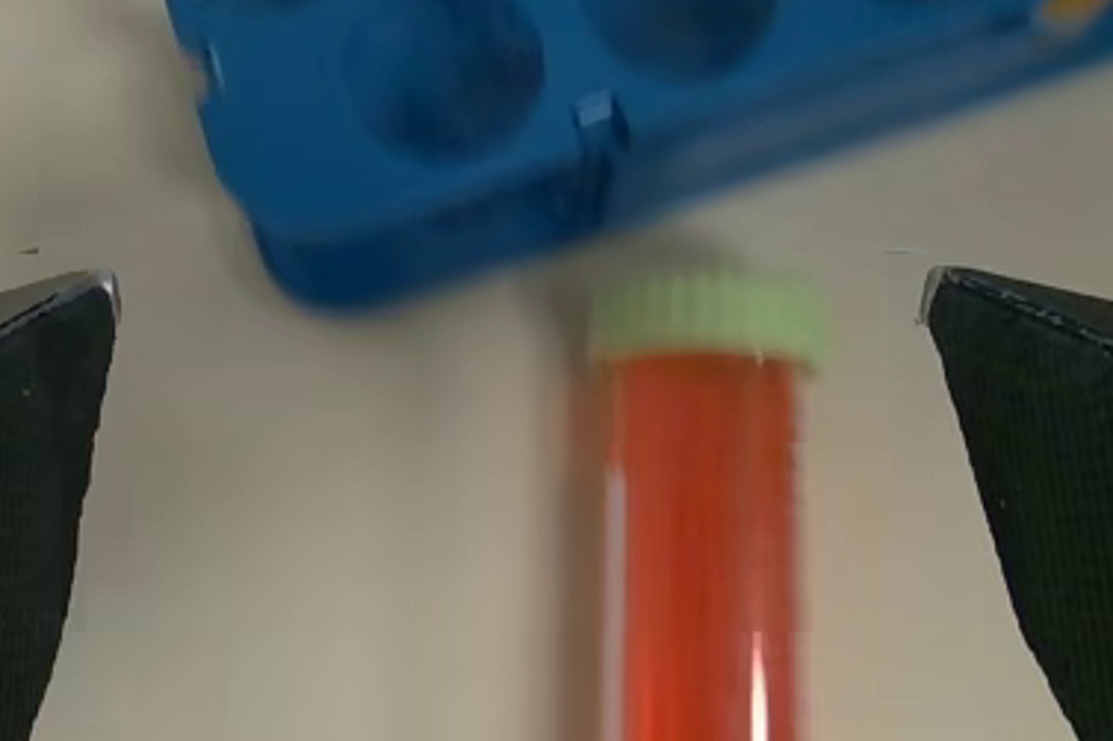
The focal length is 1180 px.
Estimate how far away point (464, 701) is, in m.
0.176
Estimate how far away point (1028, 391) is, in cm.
8.5
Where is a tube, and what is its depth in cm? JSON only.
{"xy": [695, 639], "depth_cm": 15.9}
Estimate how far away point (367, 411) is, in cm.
19.2
